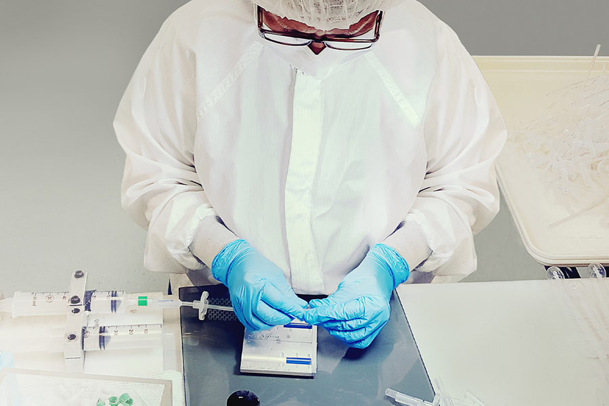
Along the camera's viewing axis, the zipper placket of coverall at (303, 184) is 43.1 inches out.
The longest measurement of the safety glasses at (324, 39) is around 5.4 inches.
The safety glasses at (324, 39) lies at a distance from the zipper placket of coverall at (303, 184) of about 8.0 inches.
